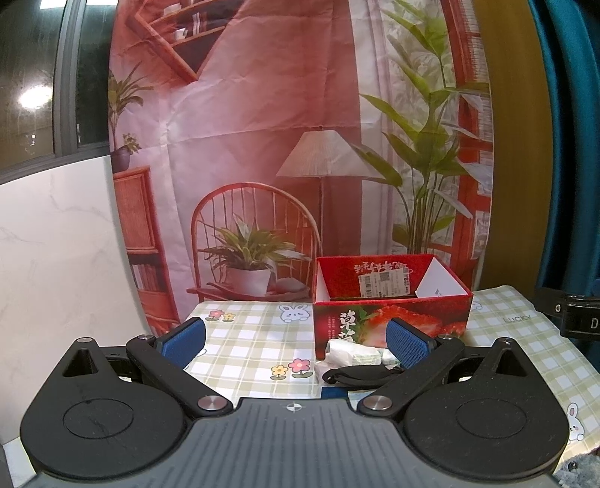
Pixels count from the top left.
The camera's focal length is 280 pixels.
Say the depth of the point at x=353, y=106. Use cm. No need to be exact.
61 cm
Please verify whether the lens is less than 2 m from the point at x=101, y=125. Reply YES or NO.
YES
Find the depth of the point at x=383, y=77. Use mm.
571 mm
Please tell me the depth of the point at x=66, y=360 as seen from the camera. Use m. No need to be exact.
0.06 m
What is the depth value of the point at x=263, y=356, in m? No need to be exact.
0.52 m
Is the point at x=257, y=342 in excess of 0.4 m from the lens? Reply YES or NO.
YES
